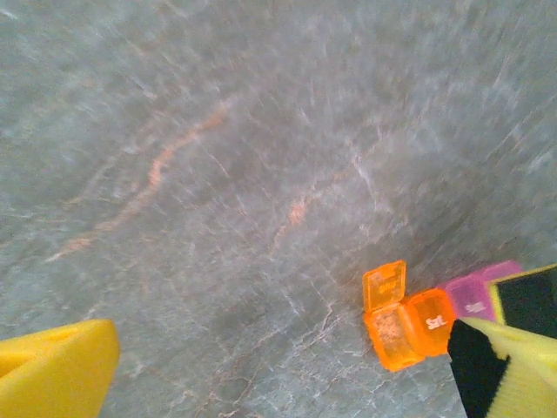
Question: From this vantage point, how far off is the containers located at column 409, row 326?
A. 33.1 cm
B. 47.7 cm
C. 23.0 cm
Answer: C. 23.0 cm

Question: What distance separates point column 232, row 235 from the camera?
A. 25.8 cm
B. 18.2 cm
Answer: A. 25.8 cm

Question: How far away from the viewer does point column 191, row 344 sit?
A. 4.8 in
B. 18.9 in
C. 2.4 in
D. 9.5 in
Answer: D. 9.5 in

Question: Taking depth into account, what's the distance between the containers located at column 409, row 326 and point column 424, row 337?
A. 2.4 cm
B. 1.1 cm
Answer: B. 1.1 cm

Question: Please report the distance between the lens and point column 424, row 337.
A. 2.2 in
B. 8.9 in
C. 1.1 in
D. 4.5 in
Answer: B. 8.9 in

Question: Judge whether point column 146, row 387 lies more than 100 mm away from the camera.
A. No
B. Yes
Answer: B. Yes

